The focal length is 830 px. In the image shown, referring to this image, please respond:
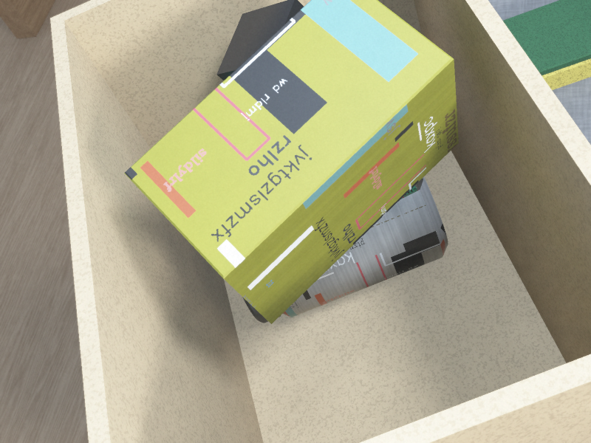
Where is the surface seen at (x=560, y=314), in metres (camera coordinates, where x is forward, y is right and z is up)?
(0.433, 0.139, -0.049)

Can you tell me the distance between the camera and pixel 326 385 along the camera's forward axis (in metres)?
0.514

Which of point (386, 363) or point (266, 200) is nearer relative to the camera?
point (266, 200)

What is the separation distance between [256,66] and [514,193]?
0.525 ft

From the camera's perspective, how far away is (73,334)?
4.744ft

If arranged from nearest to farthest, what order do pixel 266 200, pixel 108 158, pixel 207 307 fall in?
pixel 266 200 → pixel 108 158 → pixel 207 307

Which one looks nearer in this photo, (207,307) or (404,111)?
(404,111)

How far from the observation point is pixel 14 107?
6.213 ft

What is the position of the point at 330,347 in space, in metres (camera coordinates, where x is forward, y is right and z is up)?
(0.528, 0.022, -0.081)

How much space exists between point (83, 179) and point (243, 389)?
198 millimetres

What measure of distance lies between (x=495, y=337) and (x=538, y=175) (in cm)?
17.1

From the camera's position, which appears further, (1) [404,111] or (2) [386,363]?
(2) [386,363]

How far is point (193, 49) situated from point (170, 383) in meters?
0.202

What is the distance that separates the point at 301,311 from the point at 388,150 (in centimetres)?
20.2

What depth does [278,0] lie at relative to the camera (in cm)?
46.7

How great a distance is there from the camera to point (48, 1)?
207.8cm

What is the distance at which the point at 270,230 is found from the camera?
12.44 inches

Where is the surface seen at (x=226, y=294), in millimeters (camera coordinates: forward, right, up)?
(574, -48, -51)

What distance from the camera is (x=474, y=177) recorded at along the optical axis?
0.534m

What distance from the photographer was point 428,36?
49.1 centimetres

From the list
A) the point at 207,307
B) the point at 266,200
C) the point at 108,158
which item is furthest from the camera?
the point at 207,307

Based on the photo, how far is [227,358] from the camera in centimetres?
49.9

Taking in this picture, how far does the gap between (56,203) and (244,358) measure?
1208mm
